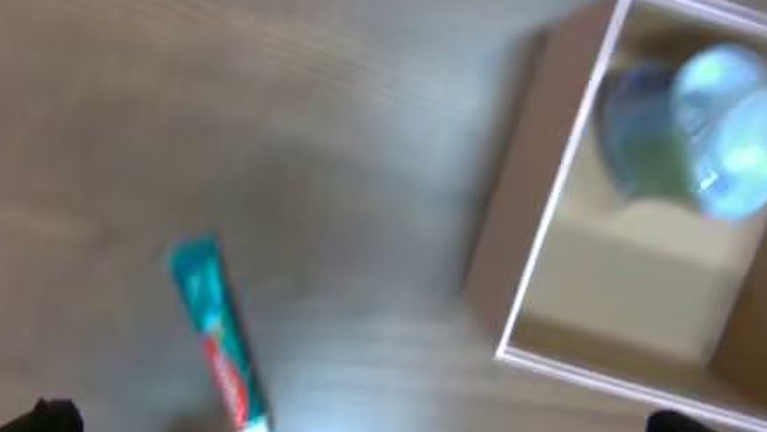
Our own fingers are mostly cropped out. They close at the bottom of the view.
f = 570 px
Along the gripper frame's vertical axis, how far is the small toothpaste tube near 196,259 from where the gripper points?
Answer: Down by 10.7 cm
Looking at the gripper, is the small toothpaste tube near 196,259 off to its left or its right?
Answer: Left
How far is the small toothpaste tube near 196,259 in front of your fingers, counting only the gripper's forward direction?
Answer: Approx. 25.1 cm
